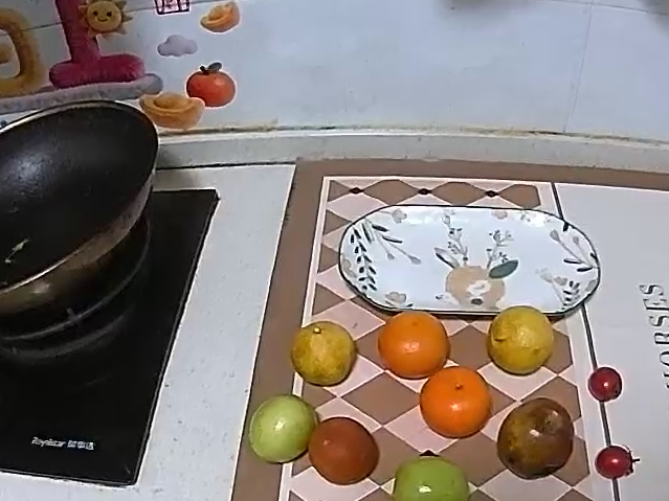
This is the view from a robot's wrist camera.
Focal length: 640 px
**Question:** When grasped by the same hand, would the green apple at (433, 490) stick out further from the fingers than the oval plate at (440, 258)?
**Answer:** no

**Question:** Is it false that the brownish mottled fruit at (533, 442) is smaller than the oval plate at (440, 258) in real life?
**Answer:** no

